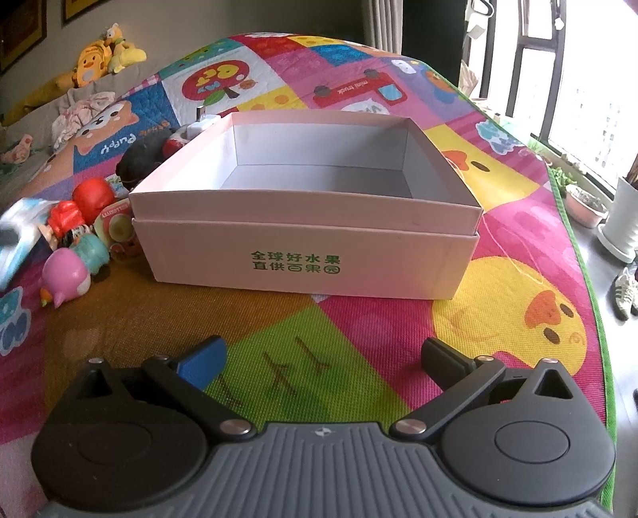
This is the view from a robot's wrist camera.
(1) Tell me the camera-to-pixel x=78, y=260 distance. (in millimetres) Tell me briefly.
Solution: Roughly 166 mm from the viewpoint.
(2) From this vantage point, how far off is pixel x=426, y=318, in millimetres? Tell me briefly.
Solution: 170 mm from the camera.
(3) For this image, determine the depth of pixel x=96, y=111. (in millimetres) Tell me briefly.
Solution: The depth is 815 mm.
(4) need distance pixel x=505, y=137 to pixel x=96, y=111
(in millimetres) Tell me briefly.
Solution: About 1378 mm.
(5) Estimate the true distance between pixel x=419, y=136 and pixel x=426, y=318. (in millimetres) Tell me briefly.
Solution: The distance is about 169 mm.
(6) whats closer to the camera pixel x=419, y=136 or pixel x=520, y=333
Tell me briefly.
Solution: pixel x=520, y=333
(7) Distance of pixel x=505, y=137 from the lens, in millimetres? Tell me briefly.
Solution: It's 414 mm away.
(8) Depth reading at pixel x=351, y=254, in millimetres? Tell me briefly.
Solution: Roughly 158 mm from the viewpoint.
